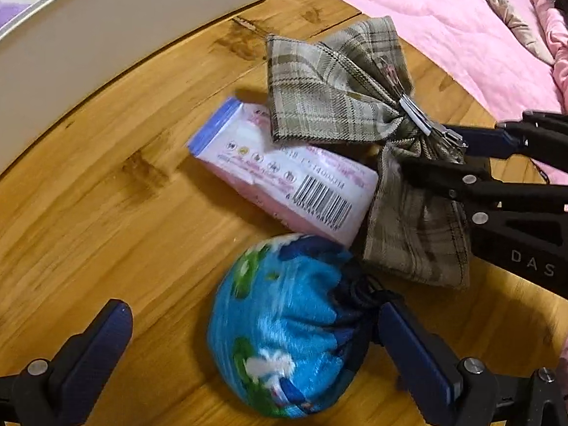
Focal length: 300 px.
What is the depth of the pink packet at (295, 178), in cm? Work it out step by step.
Real size: about 8.7 cm
Edges: (203, 124), (363, 218)
Size in the image = sqrt((363 - 203)^2 + (218 - 124)^2) = 186 px
Depth = focal length * real size / size in the image = 300 * 8.7 / 186 = 14.0 cm
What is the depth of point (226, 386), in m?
0.12
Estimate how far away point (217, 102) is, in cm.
17.3
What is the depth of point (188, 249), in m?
0.14
